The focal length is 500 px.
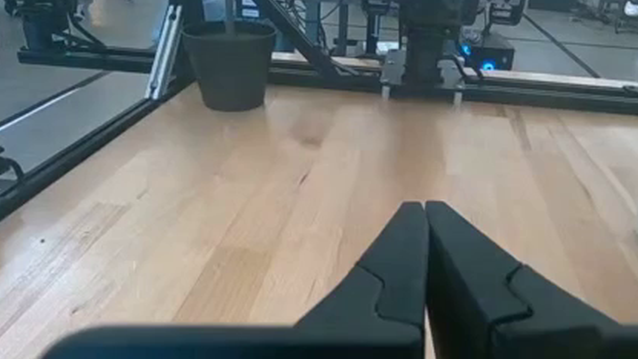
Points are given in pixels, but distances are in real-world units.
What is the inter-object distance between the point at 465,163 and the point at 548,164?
3.93 inches

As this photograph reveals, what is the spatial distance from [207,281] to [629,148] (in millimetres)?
552

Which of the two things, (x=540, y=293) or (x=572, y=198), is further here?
(x=572, y=198)

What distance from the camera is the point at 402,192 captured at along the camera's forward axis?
494 millimetres

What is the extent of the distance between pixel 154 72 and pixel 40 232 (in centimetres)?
35.1

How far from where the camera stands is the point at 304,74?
0.79m

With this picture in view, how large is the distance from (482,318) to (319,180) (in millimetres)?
454

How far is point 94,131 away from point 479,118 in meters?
0.49

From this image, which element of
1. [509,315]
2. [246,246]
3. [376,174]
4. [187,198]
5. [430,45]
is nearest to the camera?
[509,315]

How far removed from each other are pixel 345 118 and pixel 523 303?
62.0 cm

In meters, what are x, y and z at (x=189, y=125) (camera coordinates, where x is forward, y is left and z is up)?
(0.643, 0.160, 0.069)

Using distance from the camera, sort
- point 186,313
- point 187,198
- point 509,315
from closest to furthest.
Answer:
1. point 509,315
2. point 186,313
3. point 187,198

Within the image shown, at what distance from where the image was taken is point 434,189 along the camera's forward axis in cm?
50.2

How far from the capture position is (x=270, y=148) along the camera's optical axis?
0.58 metres

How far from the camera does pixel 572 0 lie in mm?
3683

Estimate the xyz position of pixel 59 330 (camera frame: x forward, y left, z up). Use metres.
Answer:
(0.328, 0.159, -0.093)

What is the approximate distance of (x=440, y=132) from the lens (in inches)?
25.32

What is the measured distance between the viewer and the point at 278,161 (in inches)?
21.71

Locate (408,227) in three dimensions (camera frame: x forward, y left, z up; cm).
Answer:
(9.3, -1.7, -0.9)

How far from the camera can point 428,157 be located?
57.2 centimetres

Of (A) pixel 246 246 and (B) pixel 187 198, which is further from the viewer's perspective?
(B) pixel 187 198

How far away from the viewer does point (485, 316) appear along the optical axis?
0.06 m

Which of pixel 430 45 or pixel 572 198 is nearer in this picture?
pixel 572 198
